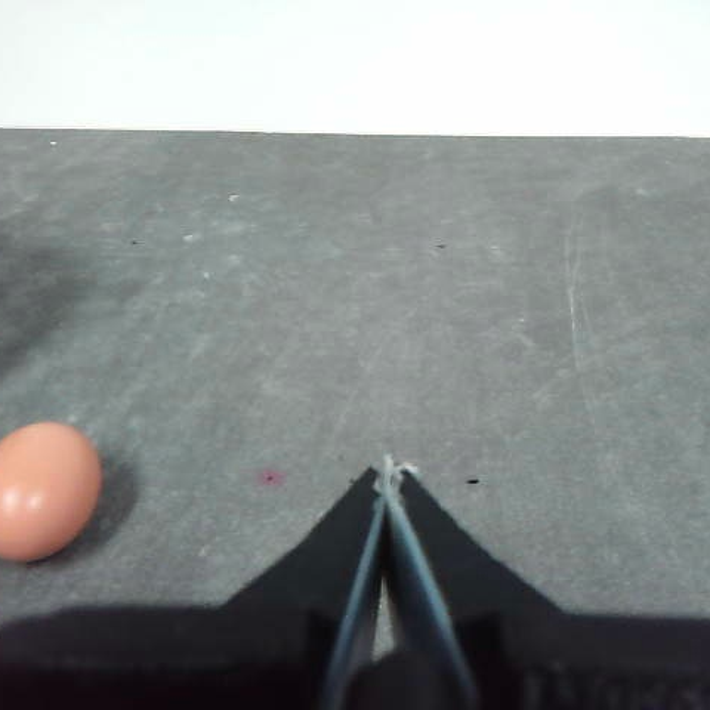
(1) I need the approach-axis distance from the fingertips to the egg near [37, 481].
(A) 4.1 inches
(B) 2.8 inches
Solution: (A) 4.1 inches
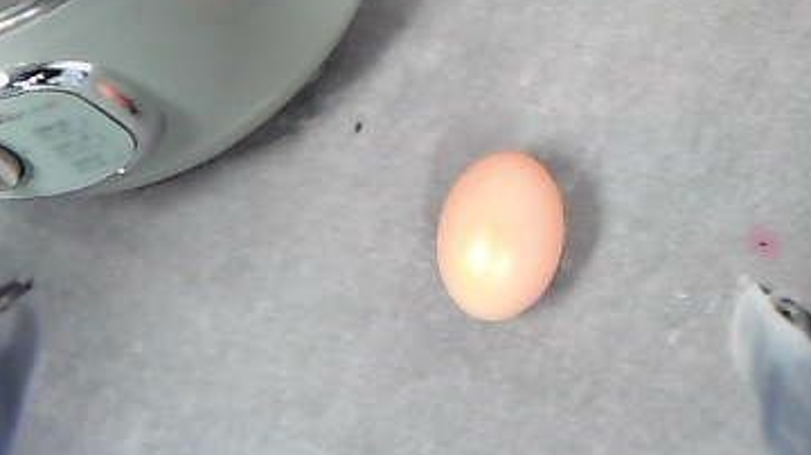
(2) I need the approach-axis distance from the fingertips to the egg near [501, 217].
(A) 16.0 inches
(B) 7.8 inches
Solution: (B) 7.8 inches
